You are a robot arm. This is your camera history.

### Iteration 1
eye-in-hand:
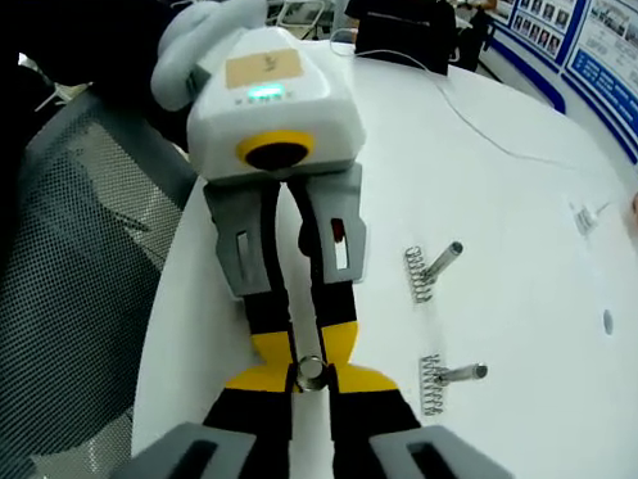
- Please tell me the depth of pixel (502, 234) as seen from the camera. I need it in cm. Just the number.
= 27.4
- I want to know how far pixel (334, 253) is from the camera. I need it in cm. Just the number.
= 13.9
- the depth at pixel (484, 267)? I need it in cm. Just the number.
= 24.9

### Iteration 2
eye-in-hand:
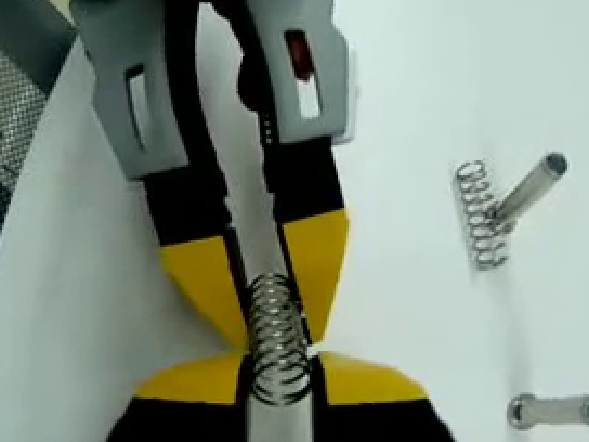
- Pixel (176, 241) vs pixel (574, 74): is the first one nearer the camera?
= Yes.
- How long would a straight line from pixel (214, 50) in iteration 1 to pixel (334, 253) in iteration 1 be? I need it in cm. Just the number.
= 10.9
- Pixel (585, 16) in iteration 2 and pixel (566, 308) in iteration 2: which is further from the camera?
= pixel (585, 16) in iteration 2
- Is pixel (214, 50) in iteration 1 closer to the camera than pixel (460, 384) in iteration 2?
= Yes.
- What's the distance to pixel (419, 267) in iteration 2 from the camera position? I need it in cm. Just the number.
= 20.3
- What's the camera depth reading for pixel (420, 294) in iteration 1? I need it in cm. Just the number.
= 23.1
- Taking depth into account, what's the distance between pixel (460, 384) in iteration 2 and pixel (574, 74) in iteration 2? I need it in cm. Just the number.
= 20.9
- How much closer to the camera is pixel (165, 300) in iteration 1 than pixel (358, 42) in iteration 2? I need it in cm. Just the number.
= 4.1
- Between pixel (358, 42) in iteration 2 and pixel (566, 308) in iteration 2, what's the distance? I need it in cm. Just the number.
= 18.8
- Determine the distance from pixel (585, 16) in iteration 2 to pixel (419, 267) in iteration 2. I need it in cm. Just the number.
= 24.9
